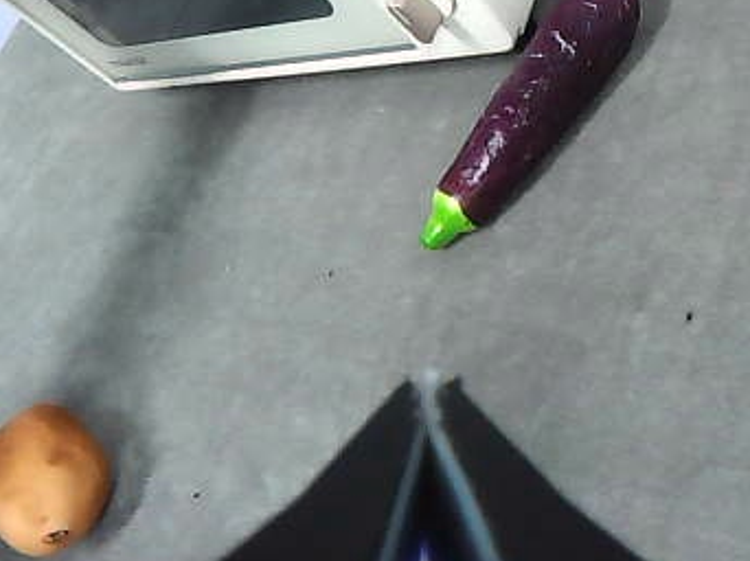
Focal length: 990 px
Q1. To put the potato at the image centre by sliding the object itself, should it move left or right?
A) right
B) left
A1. A

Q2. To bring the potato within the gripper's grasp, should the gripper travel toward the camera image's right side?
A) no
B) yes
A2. A

